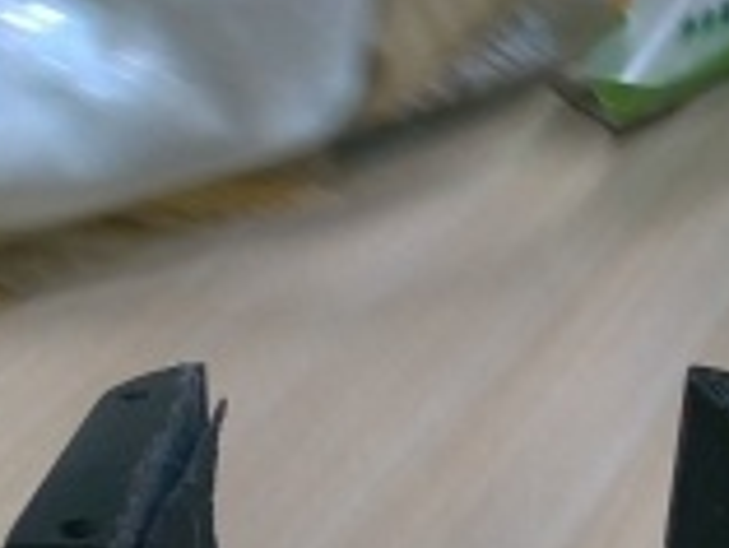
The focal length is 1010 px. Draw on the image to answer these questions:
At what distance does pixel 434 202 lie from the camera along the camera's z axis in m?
0.23

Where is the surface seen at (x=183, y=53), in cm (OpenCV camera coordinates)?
(-3.3, -3.9, 18.7)

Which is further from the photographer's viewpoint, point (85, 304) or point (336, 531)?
point (85, 304)

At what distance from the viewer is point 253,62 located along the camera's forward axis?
0.19 m

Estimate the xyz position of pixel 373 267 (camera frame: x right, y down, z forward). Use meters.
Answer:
(0.002, -0.001, 0.216)

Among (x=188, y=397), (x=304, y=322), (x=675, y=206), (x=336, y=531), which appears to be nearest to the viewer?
(x=188, y=397)

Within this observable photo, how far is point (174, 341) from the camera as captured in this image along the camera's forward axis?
0.653ft

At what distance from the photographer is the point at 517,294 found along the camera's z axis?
0.21m

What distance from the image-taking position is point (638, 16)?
22.5 cm

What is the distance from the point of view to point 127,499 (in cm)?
7.3

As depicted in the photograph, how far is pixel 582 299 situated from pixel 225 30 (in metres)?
0.09

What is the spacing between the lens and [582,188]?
0.24 meters

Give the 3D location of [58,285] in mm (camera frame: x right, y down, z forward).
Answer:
(-63, 3, 208)

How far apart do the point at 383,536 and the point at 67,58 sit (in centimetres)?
9.9

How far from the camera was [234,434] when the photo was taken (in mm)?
184

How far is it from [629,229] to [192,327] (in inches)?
3.90

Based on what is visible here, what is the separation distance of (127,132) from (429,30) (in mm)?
61

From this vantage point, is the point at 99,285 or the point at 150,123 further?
the point at 99,285

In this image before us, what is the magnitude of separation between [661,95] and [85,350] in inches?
5.48

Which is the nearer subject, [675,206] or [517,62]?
[517,62]

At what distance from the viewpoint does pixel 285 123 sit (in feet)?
0.65

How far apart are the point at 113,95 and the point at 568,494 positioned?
0.355 ft

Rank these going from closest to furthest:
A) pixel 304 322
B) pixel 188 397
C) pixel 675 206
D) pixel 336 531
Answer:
pixel 188 397
pixel 336 531
pixel 304 322
pixel 675 206
